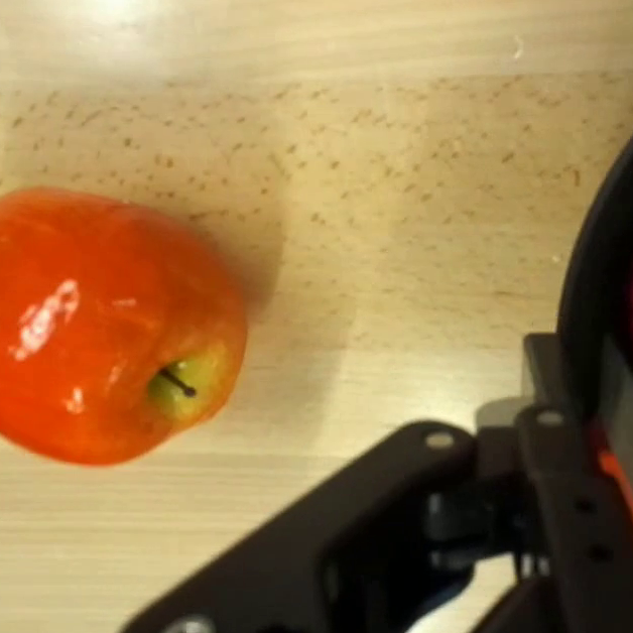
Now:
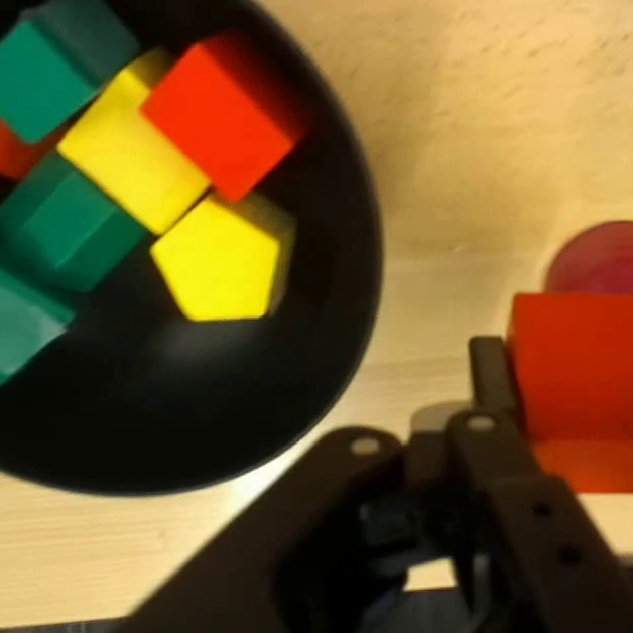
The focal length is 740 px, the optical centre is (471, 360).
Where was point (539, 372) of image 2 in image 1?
moved
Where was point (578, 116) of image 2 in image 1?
out of view
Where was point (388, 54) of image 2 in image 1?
out of view
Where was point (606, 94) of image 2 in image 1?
out of view
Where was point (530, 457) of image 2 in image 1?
on the gripper
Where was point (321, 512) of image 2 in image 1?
on the gripper
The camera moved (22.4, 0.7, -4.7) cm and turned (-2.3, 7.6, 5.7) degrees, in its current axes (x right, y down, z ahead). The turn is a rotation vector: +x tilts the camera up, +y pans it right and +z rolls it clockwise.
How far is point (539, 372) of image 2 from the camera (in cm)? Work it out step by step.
Same point in image 1: it moved, so can't triangulate
Depth ≈ 15.6 cm
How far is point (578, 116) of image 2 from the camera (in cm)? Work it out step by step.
Same point in image 1: out of view, so can't triangulate
Depth ≈ 27.4 cm
